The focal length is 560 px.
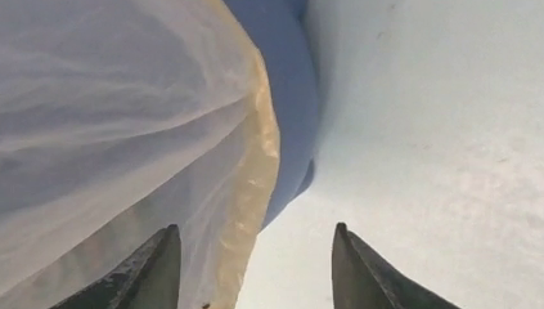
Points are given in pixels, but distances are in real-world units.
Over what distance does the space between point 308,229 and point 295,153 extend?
0.091 m

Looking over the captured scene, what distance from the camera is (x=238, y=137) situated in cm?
23.5

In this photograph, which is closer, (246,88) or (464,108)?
(246,88)

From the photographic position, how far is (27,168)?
0.536ft

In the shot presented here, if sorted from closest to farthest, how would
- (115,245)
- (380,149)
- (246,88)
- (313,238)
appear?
1. (115,245)
2. (246,88)
3. (380,149)
4. (313,238)

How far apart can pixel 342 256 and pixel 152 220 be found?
0.326ft

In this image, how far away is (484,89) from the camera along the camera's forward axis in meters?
0.264

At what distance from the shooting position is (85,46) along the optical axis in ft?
0.574

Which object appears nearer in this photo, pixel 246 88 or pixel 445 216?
pixel 246 88

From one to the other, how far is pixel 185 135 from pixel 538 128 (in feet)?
0.524

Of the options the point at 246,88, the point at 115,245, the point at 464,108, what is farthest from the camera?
the point at 464,108

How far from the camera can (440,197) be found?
11.92 inches

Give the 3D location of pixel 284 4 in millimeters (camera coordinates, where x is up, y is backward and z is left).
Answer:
(81, -304, -7)

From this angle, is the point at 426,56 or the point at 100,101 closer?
the point at 100,101

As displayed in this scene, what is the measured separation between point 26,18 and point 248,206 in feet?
0.427

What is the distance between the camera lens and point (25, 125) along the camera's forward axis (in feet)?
0.534

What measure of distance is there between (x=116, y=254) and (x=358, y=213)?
185 mm

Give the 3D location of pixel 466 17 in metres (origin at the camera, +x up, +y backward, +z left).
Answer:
(0.062, -0.257, -0.089)

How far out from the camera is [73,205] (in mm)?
176

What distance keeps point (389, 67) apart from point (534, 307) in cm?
14.6

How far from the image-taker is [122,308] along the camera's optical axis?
88 mm

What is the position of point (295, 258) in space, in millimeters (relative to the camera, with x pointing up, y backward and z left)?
(-77, -408, -17)

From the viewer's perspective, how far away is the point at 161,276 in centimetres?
11.4
